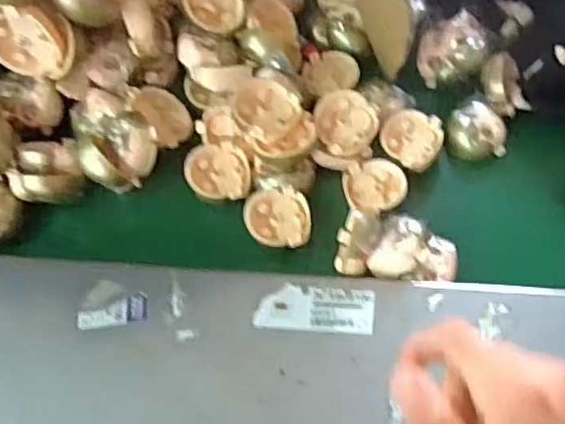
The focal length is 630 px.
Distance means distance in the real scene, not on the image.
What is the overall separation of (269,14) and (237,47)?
51 mm

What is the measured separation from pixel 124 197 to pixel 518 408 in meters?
0.36

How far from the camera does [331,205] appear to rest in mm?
493

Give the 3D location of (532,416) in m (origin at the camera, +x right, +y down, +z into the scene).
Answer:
(0.104, 0.085, 0.242)

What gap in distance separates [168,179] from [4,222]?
4.77 inches

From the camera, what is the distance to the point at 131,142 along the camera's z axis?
0.51 meters

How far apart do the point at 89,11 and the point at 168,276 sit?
0.684 ft

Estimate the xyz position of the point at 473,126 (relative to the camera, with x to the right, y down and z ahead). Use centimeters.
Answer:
(15.6, -6.8, 50.3)

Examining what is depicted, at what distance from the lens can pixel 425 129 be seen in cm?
51.3

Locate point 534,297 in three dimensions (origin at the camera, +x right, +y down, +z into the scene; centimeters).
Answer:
(17.4, 5.9, 41.0)

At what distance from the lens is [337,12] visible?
571 millimetres

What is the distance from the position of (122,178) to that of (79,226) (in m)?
0.05

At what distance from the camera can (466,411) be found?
26.1cm

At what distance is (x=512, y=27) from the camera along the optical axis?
538mm

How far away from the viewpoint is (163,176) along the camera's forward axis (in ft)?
1.72

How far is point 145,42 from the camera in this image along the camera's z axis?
52.8 centimetres

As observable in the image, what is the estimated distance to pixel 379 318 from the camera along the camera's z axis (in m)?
0.42
